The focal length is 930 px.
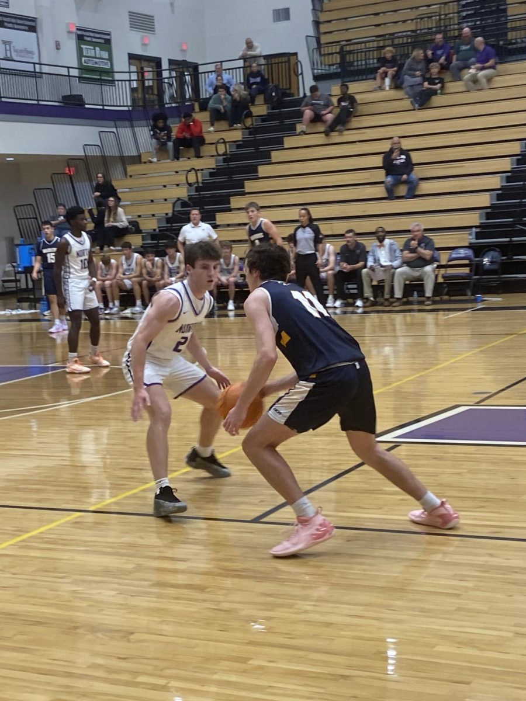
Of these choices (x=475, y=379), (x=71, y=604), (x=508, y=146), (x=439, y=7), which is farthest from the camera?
(x=439, y=7)

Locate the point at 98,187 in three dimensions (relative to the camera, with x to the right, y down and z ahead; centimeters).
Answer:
(-370, -366, 2095)

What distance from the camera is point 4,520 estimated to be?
185 inches

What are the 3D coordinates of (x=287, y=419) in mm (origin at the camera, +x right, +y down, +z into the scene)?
(101, 285, 3869)

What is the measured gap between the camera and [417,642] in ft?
9.72

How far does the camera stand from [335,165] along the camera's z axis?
1912 centimetres

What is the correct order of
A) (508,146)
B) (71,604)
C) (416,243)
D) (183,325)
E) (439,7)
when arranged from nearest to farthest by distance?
(71,604) → (183,325) → (416,243) → (508,146) → (439,7)

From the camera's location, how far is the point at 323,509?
4527 mm

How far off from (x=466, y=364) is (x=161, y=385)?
4.53 meters

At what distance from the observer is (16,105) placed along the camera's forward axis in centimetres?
2133

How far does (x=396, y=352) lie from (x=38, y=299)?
12.7 metres

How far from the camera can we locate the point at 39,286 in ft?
72.4

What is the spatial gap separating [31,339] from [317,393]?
1062 centimetres

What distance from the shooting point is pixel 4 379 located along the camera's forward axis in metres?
9.92

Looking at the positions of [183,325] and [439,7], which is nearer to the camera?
[183,325]

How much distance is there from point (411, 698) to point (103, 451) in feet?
12.6

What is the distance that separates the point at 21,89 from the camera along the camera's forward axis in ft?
72.9

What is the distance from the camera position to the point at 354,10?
24000 mm

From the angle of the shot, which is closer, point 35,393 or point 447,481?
point 447,481

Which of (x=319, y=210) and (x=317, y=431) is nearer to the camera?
(x=317, y=431)

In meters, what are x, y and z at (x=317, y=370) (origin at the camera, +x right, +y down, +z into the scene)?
(0.22, 0.08, 3.84)

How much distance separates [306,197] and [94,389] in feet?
35.3

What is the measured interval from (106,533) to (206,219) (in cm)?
1597
